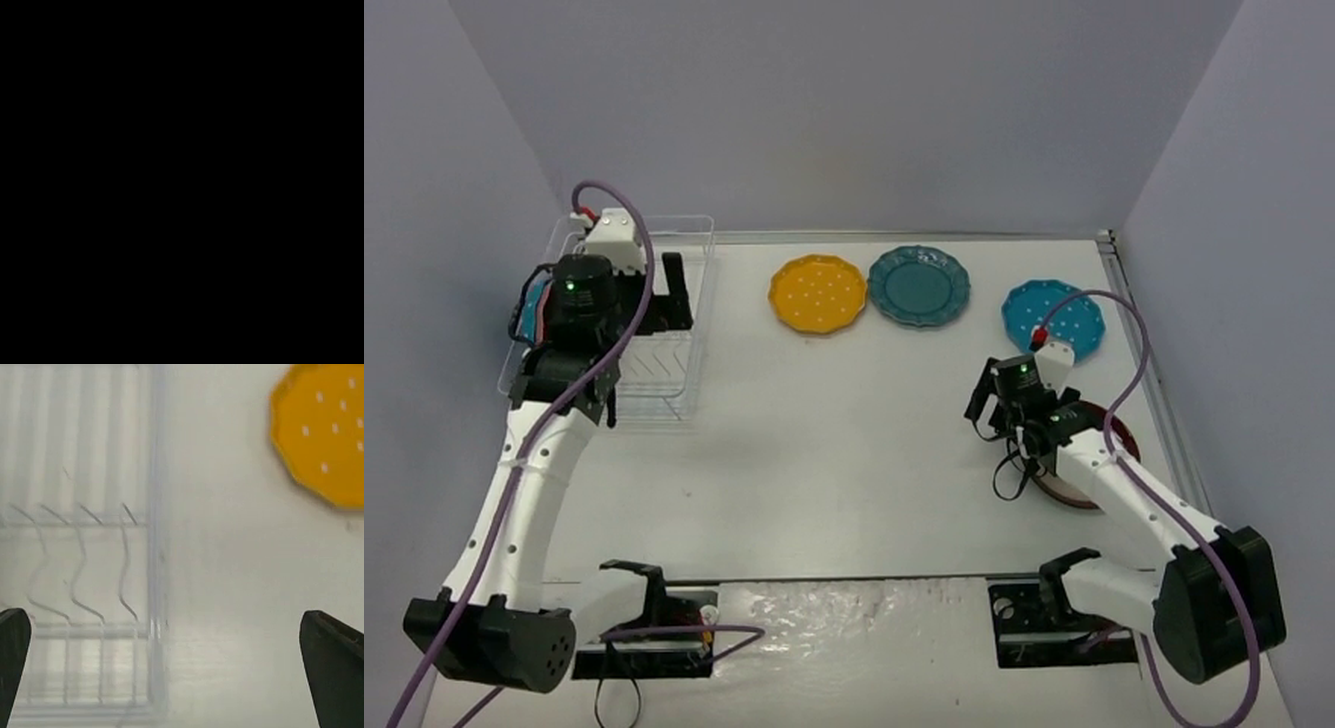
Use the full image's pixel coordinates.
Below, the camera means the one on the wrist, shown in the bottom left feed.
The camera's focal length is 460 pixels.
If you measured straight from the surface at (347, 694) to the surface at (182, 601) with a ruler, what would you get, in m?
0.335

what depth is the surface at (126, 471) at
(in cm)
48.2

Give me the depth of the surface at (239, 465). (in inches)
19.2

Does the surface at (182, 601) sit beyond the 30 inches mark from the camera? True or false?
false

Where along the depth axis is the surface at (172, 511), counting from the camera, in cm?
46.9

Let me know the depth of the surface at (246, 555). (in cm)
45.5

